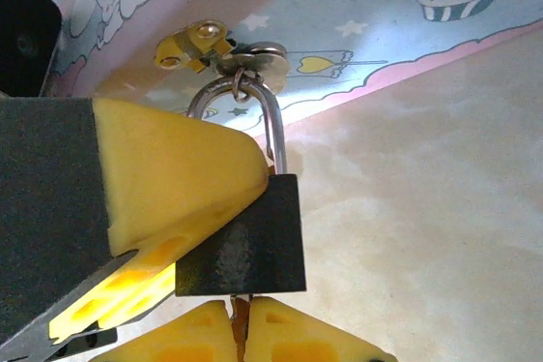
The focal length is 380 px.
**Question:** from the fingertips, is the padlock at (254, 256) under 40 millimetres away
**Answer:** yes

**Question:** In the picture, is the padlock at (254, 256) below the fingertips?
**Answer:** no

